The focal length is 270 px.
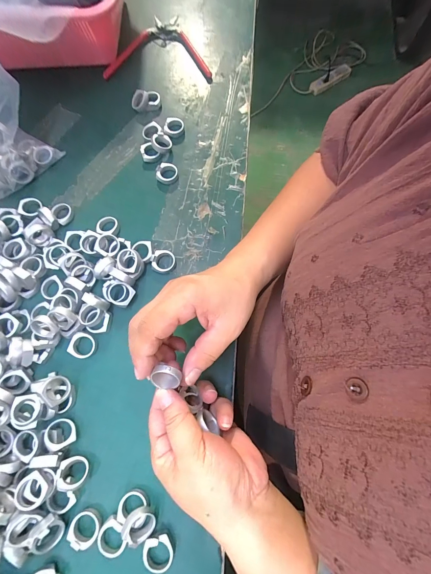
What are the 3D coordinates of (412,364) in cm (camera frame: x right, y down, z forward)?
(10.3, 4.1, 14.3)

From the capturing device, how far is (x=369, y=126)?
0.237 metres

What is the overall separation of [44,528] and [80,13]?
53.1 centimetres

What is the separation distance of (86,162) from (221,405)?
34.1 centimetres

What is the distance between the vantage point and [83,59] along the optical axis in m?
0.375

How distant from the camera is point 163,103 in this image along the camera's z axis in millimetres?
374

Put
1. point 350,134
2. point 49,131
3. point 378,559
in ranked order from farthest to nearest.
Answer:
point 49,131 → point 350,134 → point 378,559

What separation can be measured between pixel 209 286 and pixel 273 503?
0.534ft

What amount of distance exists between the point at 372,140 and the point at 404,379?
170 mm

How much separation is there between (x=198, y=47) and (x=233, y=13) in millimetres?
100

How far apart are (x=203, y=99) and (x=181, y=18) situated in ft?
0.501

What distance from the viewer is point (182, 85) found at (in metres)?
0.382

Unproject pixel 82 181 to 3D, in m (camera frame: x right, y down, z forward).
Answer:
(-0.169, -0.134, 0.346)

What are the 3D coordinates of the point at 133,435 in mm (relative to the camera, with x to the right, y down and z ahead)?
(-81, 146, 268)

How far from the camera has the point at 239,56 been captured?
398 mm

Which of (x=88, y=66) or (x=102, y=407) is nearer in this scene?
(x=102, y=407)

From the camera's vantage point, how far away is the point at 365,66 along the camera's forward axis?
1.410 metres

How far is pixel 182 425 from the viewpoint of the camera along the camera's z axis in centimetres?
19.6

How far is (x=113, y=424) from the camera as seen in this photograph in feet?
0.890

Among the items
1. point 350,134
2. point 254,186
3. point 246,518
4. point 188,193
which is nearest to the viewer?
point 246,518

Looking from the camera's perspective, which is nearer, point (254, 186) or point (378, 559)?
point (378, 559)

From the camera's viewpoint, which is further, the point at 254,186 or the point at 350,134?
the point at 254,186

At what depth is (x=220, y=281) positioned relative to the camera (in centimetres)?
21.7
